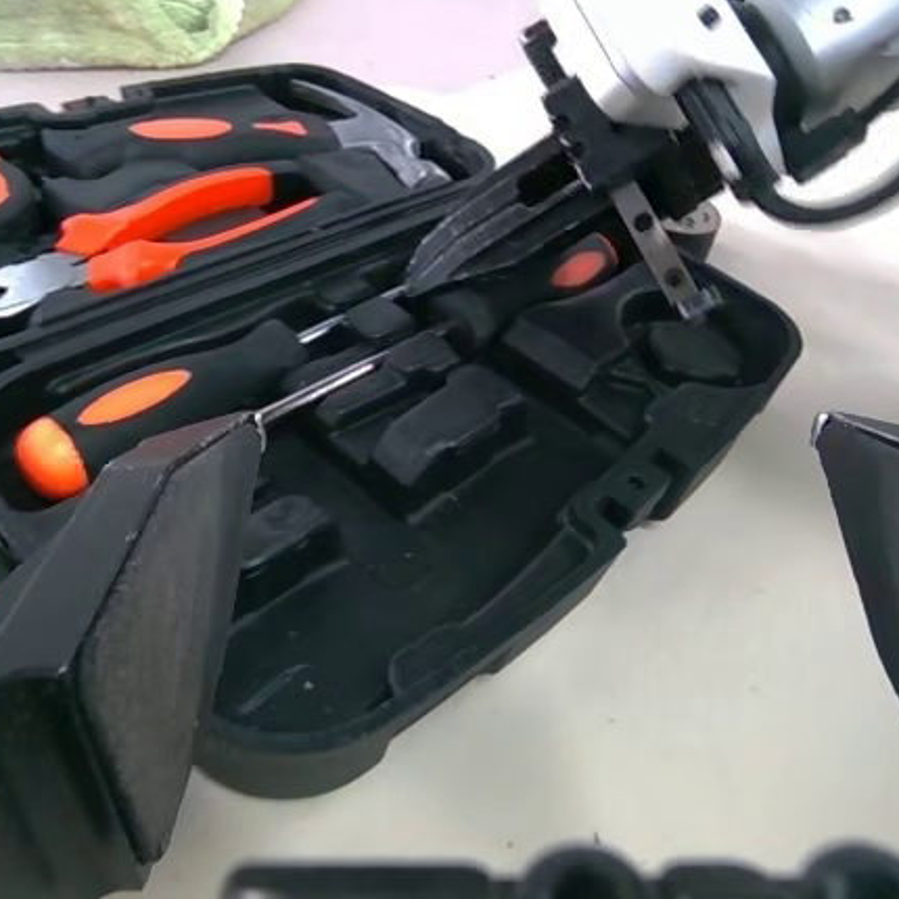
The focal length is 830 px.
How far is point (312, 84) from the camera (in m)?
0.39
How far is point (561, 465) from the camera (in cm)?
24.0
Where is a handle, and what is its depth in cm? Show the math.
Pixel: (65, 448)
Edges: (22, 473), (295, 337)
Span in pixels = sqrt((295 - 22)**2 + (473 - 337)**2) = 305 px
Real span ~ 8.0 cm
Depth = focal length * real span / span in pixels = 830 * 8.0 / 305 = 21.8 cm
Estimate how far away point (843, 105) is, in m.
0.23
